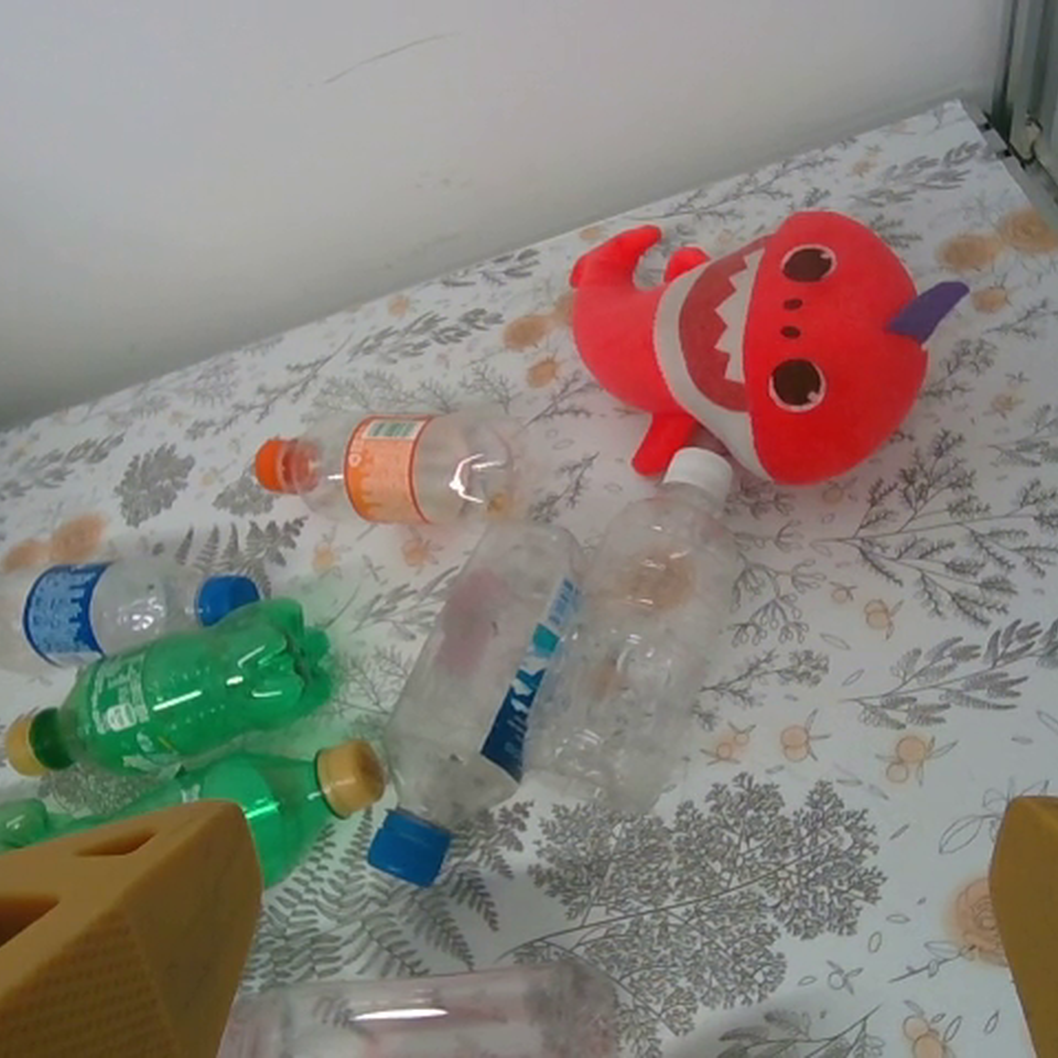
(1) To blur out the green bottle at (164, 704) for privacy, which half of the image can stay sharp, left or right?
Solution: Right
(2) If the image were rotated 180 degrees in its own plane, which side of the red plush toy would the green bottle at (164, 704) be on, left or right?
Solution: Right
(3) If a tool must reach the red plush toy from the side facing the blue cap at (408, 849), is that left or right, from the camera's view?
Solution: Left
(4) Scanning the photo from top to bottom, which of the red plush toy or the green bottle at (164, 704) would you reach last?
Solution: The green bottle
